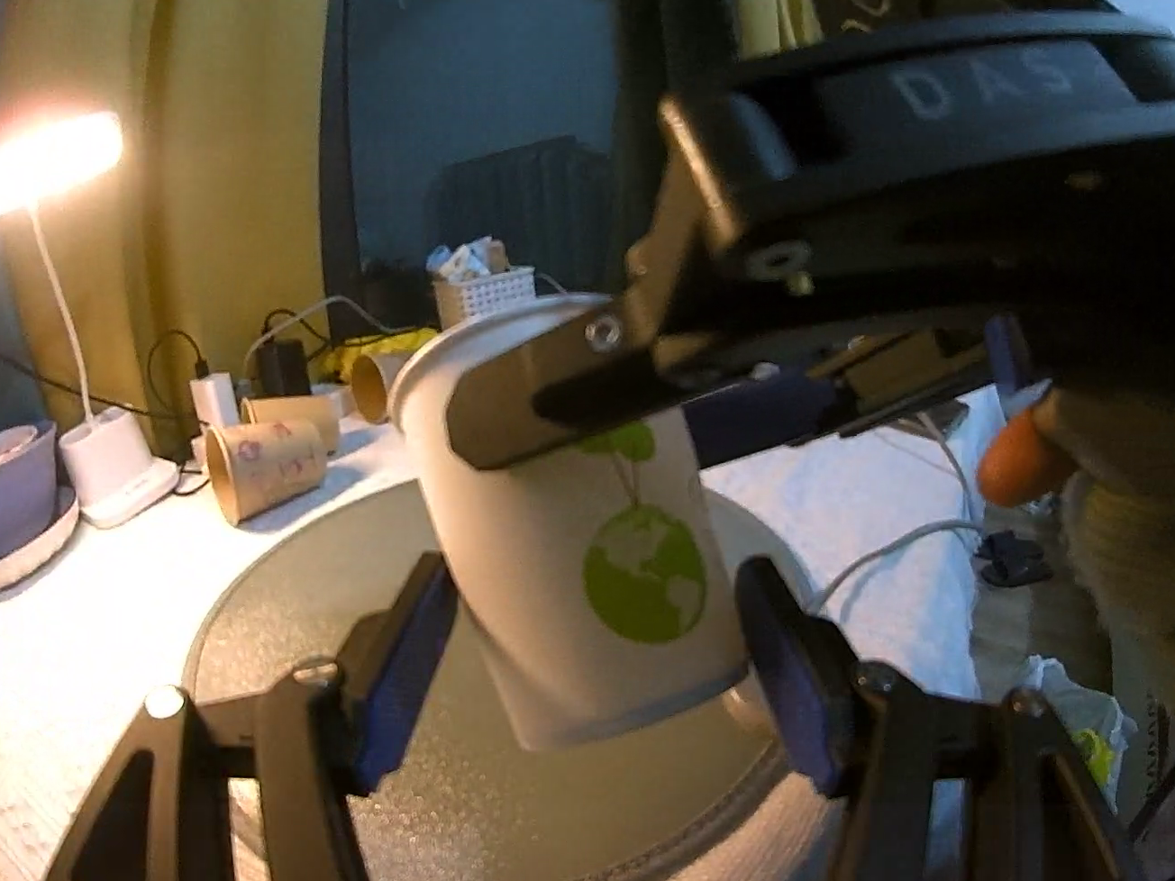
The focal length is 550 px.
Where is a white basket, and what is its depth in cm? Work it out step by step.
Position in the image: (487, 294)
Endpoints: (437, 304), (534, 288)
Size in the image = sqrt((534 - 437)^2 + (304 - 288)^2) = 98 px
True size ≈ 11.6 cm
Distance from the camera = focal length * true size / size in the image = 550 * 11.6 / 98 = 65.1 cm
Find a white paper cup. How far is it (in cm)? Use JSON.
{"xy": [583, 558], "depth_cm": 9.4}
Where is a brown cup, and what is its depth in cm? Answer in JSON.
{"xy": [262, 465], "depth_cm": 33.6}
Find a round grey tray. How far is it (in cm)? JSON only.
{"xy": [483, 831], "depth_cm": 14.0}
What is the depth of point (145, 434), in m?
0.407
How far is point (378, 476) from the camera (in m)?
0.407
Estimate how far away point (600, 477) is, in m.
0.098
